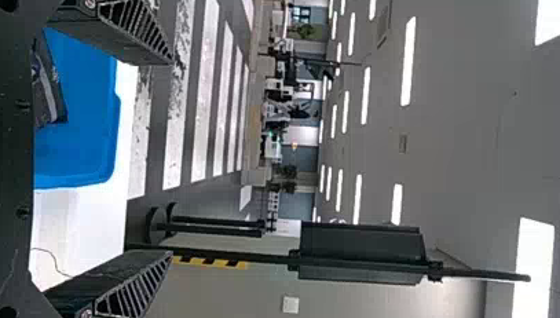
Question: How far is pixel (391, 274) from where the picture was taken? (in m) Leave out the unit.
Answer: 1.66

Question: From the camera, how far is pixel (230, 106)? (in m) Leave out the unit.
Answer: 4.92

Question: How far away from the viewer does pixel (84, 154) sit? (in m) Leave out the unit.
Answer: 0.39

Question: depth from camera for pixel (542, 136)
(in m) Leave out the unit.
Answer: 1.89

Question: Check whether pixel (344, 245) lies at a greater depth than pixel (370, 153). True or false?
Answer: false

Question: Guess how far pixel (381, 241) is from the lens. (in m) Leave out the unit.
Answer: 1.68

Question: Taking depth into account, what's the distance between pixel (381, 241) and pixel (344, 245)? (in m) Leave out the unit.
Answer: 0.22

